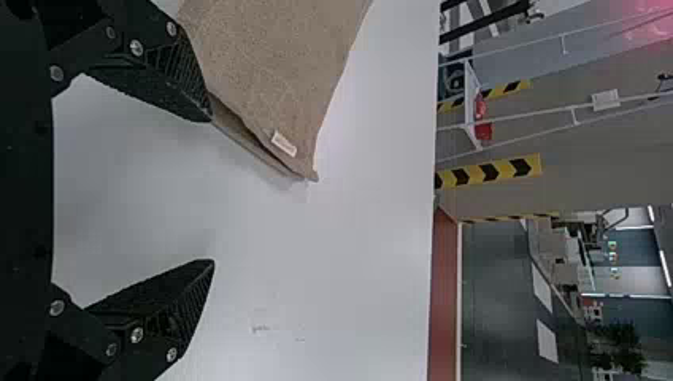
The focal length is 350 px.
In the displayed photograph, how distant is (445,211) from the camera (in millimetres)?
2906

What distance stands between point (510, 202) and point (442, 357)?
49.07 inches

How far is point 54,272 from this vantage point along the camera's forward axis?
17.6cm

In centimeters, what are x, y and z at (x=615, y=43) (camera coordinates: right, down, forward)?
(170.8, -90.9, 213.5)

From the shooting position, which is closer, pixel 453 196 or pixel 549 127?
pixel 549 127

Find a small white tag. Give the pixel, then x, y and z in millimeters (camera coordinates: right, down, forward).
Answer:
[283,143], at (-52, -40, 307)

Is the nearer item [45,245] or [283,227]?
[45,245]

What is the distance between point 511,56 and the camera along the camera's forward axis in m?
2.457

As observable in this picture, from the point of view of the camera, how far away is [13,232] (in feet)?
0.295

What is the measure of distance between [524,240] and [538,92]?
13.711ft

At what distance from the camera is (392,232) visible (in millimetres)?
468

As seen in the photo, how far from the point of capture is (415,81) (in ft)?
1.998

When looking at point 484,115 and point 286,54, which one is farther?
point 484,115

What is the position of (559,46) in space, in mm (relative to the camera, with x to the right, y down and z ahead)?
(1453, -949, 2277)

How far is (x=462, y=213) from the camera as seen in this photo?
2.890m

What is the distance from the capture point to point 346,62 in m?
0.435

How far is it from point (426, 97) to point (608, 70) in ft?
7.055

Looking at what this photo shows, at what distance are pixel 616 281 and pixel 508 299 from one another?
25.064 ft
